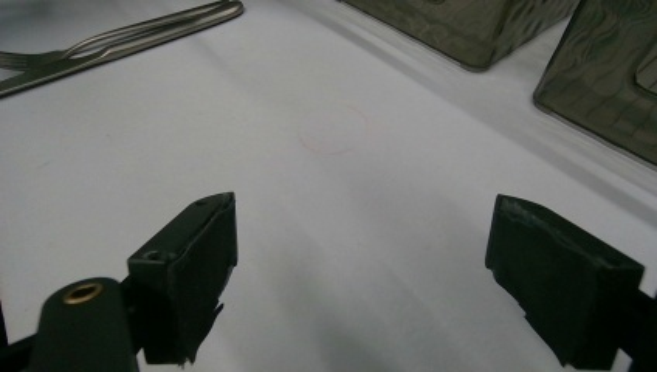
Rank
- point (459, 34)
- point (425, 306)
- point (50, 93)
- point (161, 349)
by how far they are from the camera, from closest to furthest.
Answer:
point (161, 349) → point (425, 306) → point (459, 34) → point (50, 93)

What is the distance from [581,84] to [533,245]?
130 mm

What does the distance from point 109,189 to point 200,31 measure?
15.3cm

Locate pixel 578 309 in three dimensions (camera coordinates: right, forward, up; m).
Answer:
(0.050, 0.066, -0.024)

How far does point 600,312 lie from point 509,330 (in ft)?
0.21

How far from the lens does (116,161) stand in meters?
0.19

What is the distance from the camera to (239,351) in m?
0.12

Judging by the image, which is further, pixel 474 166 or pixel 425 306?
pixel 474 166

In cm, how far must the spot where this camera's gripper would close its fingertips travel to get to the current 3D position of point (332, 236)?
4.0

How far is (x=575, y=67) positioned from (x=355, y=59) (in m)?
0.12

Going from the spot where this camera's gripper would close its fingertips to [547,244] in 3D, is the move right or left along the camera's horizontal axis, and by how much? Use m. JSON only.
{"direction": "right", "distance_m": 0.040}

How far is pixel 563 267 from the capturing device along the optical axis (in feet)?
0.23

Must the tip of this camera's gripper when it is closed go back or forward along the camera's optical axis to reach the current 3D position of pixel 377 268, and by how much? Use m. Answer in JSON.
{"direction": "forward", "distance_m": 0.025}

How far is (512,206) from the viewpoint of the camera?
87 mm

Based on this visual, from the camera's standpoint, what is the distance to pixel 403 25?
23.1cm

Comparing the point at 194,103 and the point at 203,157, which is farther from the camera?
the point at 194,103

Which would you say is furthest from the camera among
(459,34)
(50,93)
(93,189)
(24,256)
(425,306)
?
(50,93)

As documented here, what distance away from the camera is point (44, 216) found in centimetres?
16.8

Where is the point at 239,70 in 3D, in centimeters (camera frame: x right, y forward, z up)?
(-6.0, 22.9, 7.8)

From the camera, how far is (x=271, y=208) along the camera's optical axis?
0.16 m

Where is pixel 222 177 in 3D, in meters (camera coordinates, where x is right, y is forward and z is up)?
(-0.055, 0.174, 0.004)

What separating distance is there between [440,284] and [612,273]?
75 millimetres

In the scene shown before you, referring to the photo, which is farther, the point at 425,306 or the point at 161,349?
the point at 425,306

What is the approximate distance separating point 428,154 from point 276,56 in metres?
0.13

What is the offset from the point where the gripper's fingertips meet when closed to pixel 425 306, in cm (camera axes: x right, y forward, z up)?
(2.8, 1.5, -3.9)

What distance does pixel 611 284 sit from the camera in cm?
6.1

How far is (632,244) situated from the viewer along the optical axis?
0.13 metres
